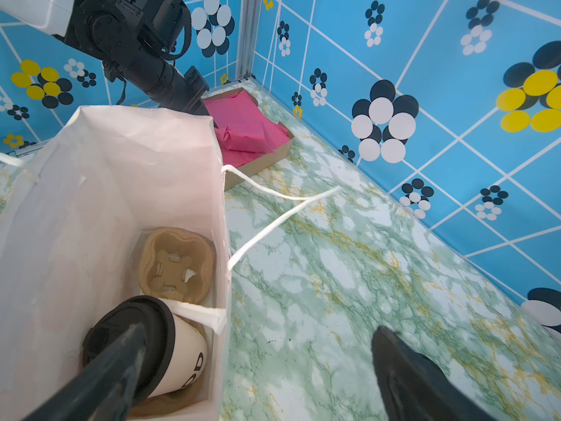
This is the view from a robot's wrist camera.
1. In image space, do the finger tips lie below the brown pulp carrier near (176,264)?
Yep.
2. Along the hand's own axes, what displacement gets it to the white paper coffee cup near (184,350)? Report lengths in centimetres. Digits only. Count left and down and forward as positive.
7.6, 15.6, 9.7
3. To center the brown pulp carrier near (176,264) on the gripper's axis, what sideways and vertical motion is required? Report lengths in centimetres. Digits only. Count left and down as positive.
12.9, 17.0
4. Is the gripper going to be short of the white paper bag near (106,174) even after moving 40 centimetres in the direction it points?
Nope.
